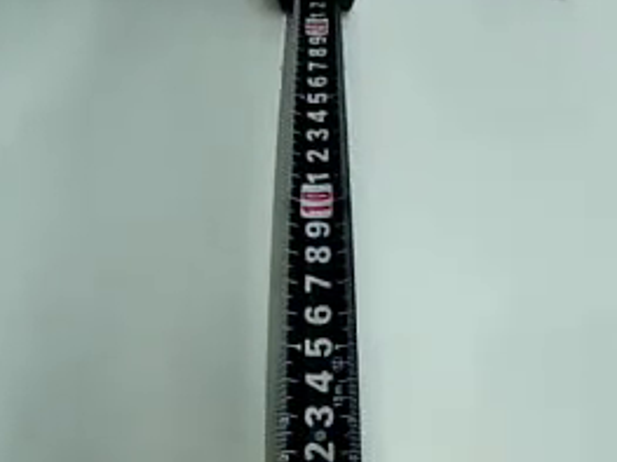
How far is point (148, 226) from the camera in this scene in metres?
0.174

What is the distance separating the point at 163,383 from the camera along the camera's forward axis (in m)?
0.144

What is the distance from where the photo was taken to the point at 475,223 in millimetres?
176

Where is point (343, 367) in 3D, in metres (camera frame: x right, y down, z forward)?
(0.010, 0.038, 0.136)

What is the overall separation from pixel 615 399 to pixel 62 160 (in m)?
0.233

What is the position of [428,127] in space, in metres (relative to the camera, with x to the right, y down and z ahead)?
(0.049, -0.044, 0.200)

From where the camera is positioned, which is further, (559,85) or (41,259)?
(559,85)

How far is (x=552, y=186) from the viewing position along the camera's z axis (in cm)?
18.6

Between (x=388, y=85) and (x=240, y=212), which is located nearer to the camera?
(x=240, y=212)

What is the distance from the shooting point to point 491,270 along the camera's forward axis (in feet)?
0.545

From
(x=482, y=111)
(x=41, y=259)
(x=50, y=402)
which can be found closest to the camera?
(x=50, y=402)

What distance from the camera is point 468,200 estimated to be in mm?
181

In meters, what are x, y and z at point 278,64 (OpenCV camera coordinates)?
(-0.014, -0.077, 0.219)

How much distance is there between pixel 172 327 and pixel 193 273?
0.020 m

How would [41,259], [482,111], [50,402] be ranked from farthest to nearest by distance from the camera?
1. [482,111]
2. [41,259]
3. [50,402]

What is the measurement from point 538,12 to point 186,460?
29.2cm

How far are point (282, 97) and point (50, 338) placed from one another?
0.426 ft

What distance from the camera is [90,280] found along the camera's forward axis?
0.162 metres

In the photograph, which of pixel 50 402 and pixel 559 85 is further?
pixel 559 85

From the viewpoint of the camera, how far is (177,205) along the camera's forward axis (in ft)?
0.585

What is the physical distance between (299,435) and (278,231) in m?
0.068

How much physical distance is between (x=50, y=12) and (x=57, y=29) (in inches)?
0.99

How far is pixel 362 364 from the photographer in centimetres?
14.9
